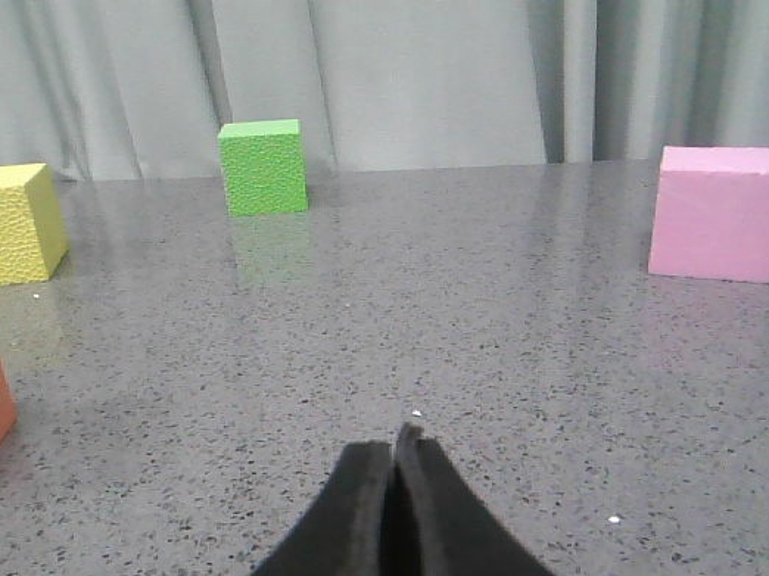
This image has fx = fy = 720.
Operator: What depth does the camera see the green cube at pixel (262, 153) at? [millimeters] Answer in JSON.
Robot: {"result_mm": 541}
Operator: From this vantage point, how far off is the pink cube at pixel (721, 195)? [millimeters] Answer in JSON.
Robot: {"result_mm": 378}
Operator: With the gripper opened to 30 mm, will the green cube at pixel (262, 153) fit between the fingers? Answer in JSON.
Robot: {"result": false}
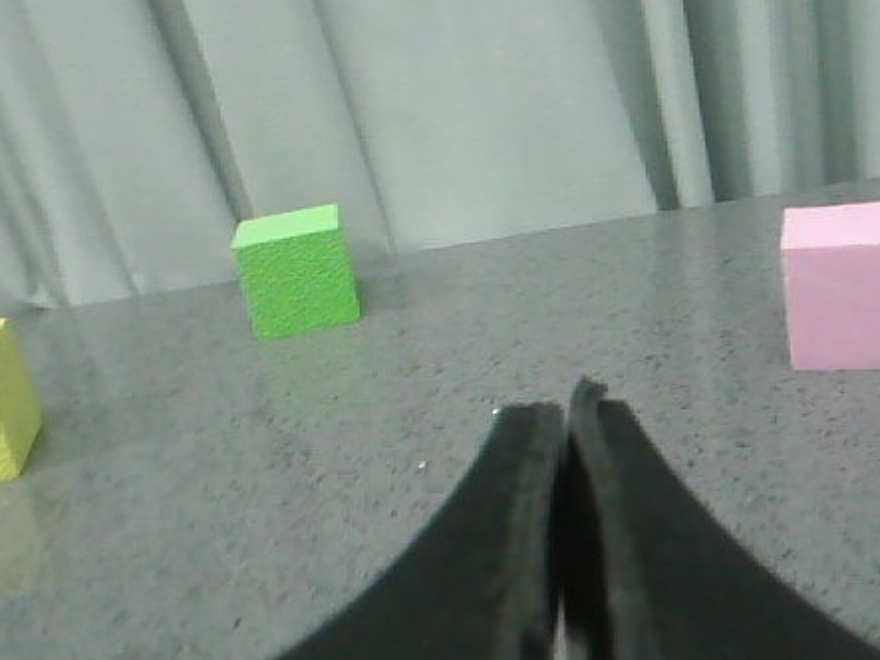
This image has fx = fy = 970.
Operator: What depth does the camera see the pink cube at pixel (859, 263) at? [millimeters] Answer in JSON.
Robot: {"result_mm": 416}
Operator: From this vantage point, how far off is the green cube at pixel (293, 259)? [millimeters] Answer in JSON.
Robot: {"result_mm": 565}
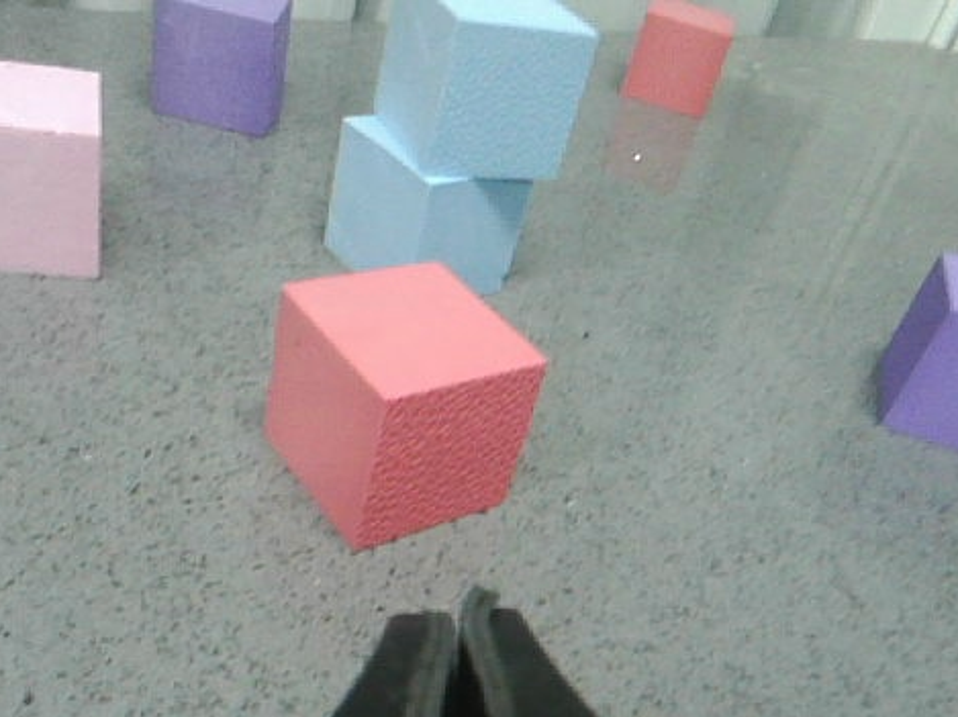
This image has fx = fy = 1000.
Operator: What depth does the camera see the pebbly-textured sky-blue foam cube at pixel (481, 76) at? [millimeters] Answer in JSON.
Robot: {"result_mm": 370}
Operator: From this vantage point, how far off is the pink cube at pixel (403, 387)? [millimeters] Answer in JSON.
Robot: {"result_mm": 279}
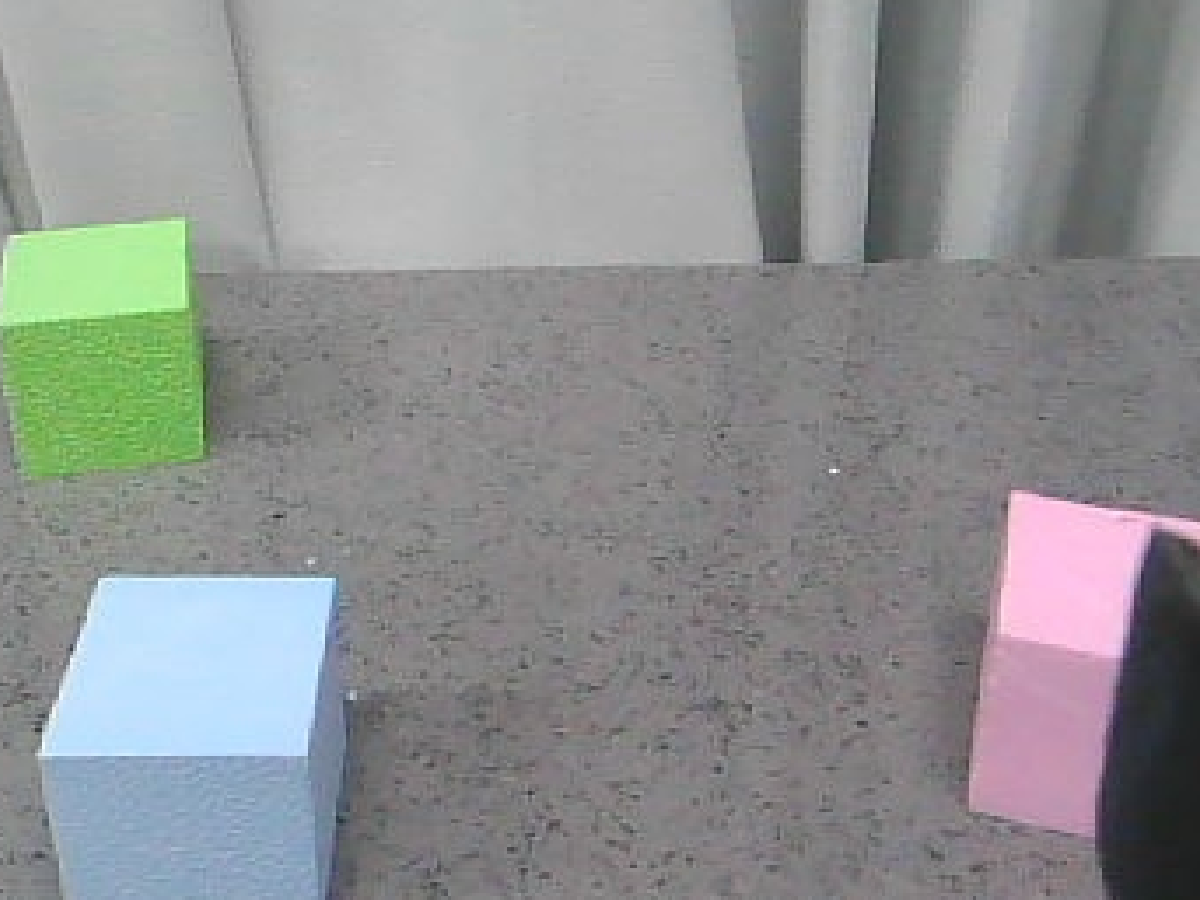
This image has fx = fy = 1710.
Operator: What depth does the camera see the pink cube at pixel (1072, 558) at? [millimeters] Answer in JSON.
Robot: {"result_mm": 434}
Operator: From this vantage point, how far off is the green cube at pixel (99, 330)? [millimeters] Answer in JSON.
Robot: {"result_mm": 545}
